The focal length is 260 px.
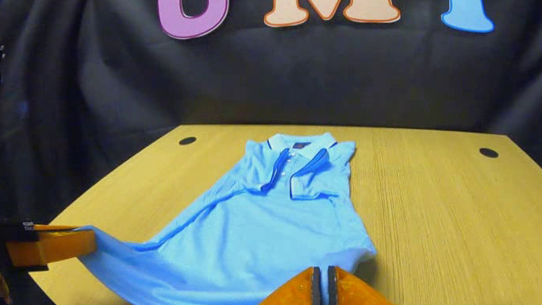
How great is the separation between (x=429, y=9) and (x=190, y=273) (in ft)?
2.720

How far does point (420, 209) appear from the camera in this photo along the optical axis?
354 mm

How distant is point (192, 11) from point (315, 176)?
632 mm

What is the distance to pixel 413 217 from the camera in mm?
343

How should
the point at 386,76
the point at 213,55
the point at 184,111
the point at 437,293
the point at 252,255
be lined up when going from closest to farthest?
the point at 437,293 → the point at 252,255 → the point at 386,76 → the point at 213,55 → the point at 184,111

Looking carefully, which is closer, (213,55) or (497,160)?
(497,160)

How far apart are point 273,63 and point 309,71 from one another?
0.107m

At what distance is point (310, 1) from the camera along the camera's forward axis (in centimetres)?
55.0

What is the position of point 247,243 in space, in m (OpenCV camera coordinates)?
(-0.039, 0.148, 0.348)

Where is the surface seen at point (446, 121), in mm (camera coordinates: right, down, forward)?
(509, -111, 612)

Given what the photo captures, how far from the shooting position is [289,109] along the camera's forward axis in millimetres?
739

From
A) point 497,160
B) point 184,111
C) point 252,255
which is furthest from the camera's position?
point 184,111

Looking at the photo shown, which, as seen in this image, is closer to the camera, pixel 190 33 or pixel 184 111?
pixel 190 33

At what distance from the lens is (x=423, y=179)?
1.401ft

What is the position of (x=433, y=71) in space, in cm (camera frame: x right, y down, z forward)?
(42.7, -26.2, 55.1)

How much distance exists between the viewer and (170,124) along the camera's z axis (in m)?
0.835

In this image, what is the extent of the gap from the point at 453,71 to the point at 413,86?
0.441ft

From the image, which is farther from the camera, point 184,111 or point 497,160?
point 184,111

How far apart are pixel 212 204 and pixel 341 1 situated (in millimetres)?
619

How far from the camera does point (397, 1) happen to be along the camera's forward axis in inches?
19.37

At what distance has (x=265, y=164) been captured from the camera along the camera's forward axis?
54.7 cm

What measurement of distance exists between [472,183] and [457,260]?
22.5 cm

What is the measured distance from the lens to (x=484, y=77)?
19.81 inches
